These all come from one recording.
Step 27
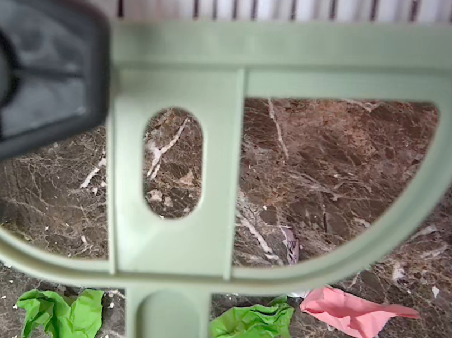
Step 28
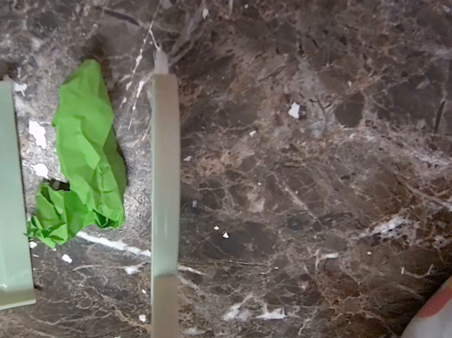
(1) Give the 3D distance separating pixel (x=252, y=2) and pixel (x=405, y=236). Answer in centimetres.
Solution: 16.5 cm
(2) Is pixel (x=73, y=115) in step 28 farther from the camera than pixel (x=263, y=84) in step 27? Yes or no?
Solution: Yes
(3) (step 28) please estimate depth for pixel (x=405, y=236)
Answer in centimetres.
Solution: 25.8 cm
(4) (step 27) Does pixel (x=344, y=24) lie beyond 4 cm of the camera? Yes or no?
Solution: Yes
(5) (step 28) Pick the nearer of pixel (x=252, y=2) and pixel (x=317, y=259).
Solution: Pixel (x=252, y=2)
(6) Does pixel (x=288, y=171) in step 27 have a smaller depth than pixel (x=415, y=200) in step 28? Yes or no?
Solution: No
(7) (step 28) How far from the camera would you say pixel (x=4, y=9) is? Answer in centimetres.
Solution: 16.9 cm
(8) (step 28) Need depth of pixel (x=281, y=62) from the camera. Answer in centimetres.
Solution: 20.4 cm
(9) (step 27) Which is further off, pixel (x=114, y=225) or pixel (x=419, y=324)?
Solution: Pixel (x=419, y=324)
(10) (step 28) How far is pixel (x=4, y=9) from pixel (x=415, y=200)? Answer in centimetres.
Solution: 24.6 cm
